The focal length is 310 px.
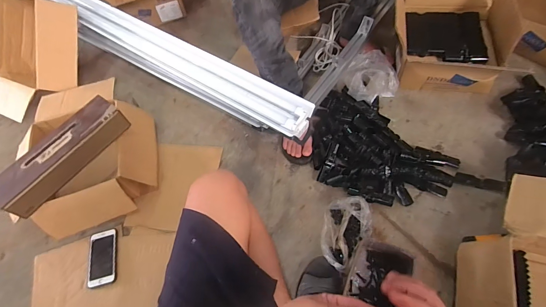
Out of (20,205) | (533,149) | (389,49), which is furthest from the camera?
(389,49)

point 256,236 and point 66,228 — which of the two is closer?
point 256,236

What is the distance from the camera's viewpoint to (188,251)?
0.54 metres

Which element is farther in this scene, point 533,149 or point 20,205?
point 533,149

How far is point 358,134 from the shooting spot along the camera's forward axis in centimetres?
97.6

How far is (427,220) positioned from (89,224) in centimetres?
100.8

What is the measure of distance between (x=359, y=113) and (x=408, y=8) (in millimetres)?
510

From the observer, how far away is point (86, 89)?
1.08 meters

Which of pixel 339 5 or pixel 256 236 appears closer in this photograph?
pixel 256 236

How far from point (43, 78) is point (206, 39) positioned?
0.63m

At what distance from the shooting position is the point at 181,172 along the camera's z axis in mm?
1013

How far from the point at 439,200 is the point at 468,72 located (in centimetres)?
43.4

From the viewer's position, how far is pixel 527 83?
1117mm

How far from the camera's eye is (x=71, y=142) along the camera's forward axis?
0.86 metres

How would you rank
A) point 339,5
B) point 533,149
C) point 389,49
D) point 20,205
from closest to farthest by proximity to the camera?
point 20,205 → point 533,149 → point 389,49 → point 339,5

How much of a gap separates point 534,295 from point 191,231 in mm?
846

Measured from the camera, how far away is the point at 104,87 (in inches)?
42.74

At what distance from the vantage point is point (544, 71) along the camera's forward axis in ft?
3.96

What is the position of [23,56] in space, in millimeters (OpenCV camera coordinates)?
(-1046, -407, 1291)

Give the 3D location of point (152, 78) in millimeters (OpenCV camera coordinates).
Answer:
(-490, -304, 1254)

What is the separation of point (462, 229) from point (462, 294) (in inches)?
7.37

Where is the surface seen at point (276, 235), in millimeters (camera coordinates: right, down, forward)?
(9, 241, 904)

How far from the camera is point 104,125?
2.939 ft
